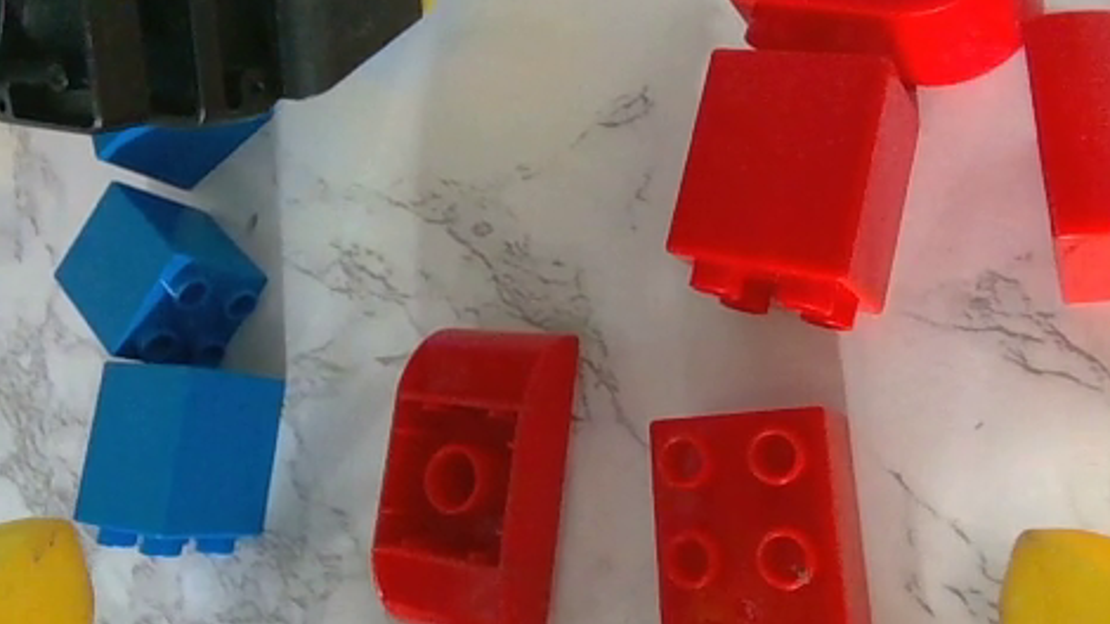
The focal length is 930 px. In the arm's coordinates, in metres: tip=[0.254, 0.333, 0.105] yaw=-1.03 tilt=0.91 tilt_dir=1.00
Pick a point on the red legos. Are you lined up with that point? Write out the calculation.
Red legos: at (768, 587)
Going straight down, the gripper lands at: (762, 570)
Offset right in the image: about 0.000 m
Offset up in the image: about -0.001 m
Image right, in the arm's axes = (cos(yaw), sin(yaw)) = (cos(-1.03), sin(-1.03)) = (0.515, -0.857)
Image up, in the arm's axes = (-sin(yaw), cos(yaw)) = (0.857, 0.515)
Move = offset right * image right + offset up * image up = 0.000 * (0.515, -0.857) + (-0.001) * (0.857, 0.515) = (-0.001, -0.001) m
Target = tip + move = (0.254, 0.333) + (-0.001, -0.001) = (0.253, 0.332) m
Length of the move = sqrt((-0.001)^2 + (-0.001)^2) = 0.001 m
Lined up (within 0.02 m)? 0.001 < 0.02, so yes
